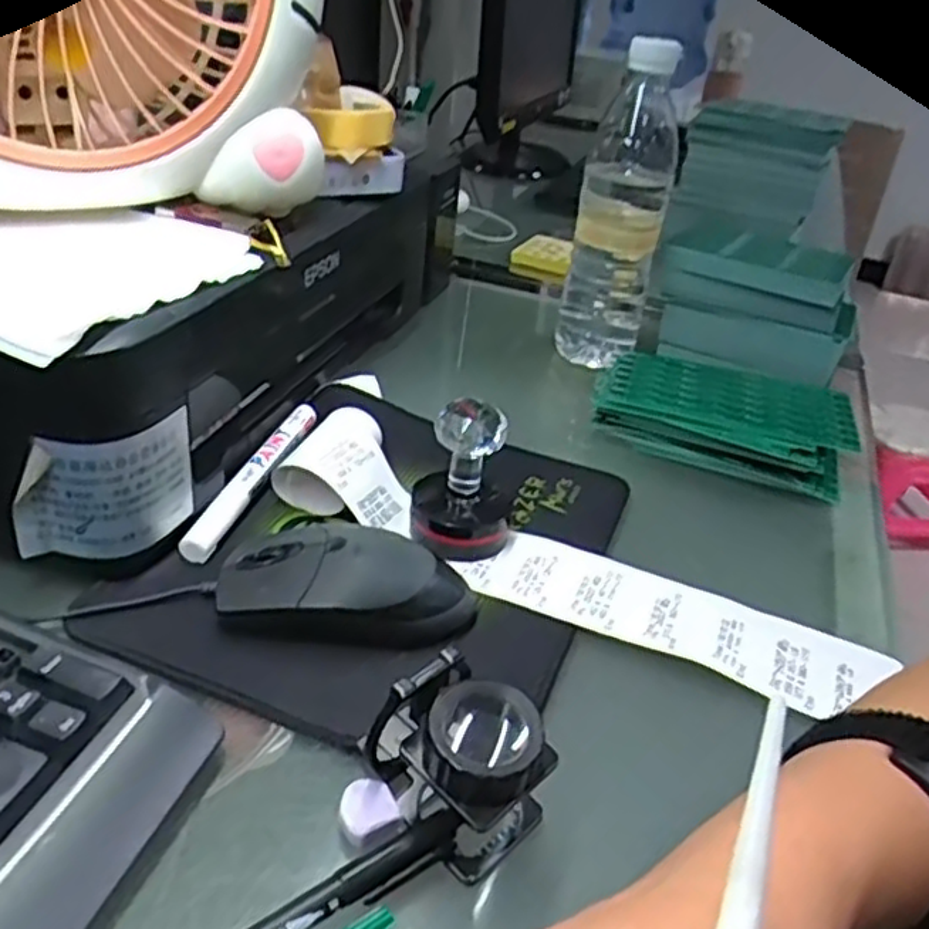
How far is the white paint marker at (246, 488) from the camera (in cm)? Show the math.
Opposite edges: (311, 407), (185, 560)
Actual size across the view ≈ 10.9 cm
Size in pixels = √((311 - 185)² + (560 - 407)²) = 198 px
Focal length ≈ 830 px
Depth = focal length × actual size / size in pixels = 830 × 10.9 / 198 = 45.7 cm
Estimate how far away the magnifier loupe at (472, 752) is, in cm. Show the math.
Opposite edges: (390, 687), (533, 829)
Actual size across the view ≈ 7.0 cm
Size in pixels = √((533 - 390)² + (829 - 687)²) = 202 px
Depth = focal length × actual size / size in pixels = 830 × 7.0 / 202 = 28.8 cm
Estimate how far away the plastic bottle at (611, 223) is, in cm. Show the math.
Opposite edges: (663, 37), (585, 368)
Actual size across the view ≈ 24.2 cm
Size in pixels = √((663 - 585)² + (368 - 37)²) = 340 px
Depth = focal length × actual size / size in pixels = 830 × 24.2 / 340 = 59.1 cm
